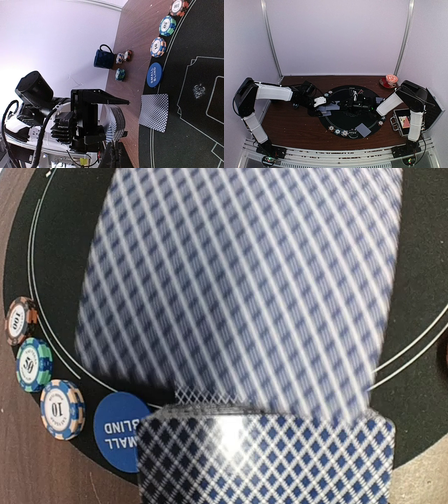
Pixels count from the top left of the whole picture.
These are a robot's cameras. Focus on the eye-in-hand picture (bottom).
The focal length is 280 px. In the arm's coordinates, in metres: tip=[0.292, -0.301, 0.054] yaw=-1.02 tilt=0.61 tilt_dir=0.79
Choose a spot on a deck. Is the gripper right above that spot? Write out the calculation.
Deck: at (267, 473)
Where the gripper would land: (265, 485)
Offset right in the image ≈ 0.006 m
Offset up in the image ≈ 0.016 m
Image right, in the arm's axes = (cos(yaw), sin(yaw)) = (cos(-1.02), sin(-1.02)) = (0.523, -0.852)
Image up, in the arm's axes = (-sin(yaw), cos(yaw)) = (0.852, 0.523)
Move = offset right × image right + offset up × image up = 0.006 × (0.523, -0.852) + 0.016 × (0.852, 0.523) = (0.017, 0.003) m
New position = tip + move = (0.292, -0.301) + (0.017, 0.003) = (0.309, -0.298) m
Distance to move = √(0.017² + 0.003²) = 0.017 m
Lined up (within 0.02 m)? 0.017 < 0.02, so yes
